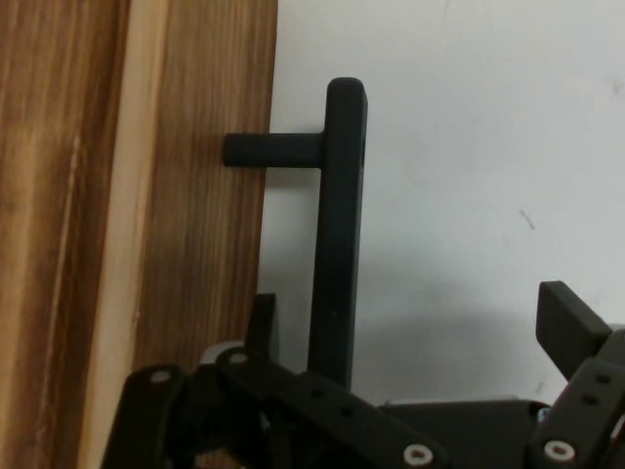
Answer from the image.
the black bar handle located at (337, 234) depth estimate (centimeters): 21.5
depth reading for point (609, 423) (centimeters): 10.0
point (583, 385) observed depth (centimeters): 11.1
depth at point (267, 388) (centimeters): 12.2
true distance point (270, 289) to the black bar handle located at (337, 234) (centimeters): 7.2
